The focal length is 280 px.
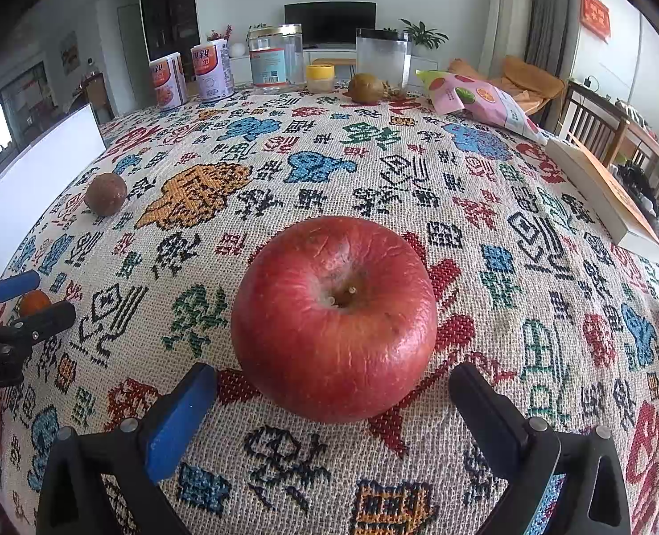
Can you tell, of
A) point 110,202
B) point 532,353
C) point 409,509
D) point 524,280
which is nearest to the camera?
point 409,509

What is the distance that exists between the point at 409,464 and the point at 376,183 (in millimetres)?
181

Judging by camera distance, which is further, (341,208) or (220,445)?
(341,208)

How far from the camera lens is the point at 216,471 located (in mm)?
79

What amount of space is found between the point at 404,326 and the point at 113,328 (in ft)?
0.51

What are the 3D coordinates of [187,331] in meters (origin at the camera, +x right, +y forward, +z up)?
(-0.070, 0.121, -0.031)

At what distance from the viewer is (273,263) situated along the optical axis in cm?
7.8

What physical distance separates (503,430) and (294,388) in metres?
0.06

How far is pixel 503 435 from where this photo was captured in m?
0.06

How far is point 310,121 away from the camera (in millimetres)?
286

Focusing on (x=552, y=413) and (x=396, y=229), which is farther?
(x=396, y=229)

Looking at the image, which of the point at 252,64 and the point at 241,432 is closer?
the point at 241,432

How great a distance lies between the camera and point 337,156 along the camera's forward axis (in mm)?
224

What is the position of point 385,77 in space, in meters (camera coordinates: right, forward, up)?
(0.082, 0.331, 0.284)

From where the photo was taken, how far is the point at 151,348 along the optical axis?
11.3cm

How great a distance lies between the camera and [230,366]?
0.358ft

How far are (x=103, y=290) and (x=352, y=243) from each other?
0.17 m

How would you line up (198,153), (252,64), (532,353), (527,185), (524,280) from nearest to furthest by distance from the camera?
1. (532,353)
2. (524,280)
3. (527,185)
4. (198,153)
5. (252,64)

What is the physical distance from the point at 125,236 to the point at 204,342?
129 millimetres

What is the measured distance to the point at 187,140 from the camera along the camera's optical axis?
0.27 meters

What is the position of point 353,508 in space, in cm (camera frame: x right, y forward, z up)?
(0.9, 7.2, -8.8)

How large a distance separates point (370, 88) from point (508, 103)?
0.22 metres

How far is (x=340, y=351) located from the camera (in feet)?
0.22
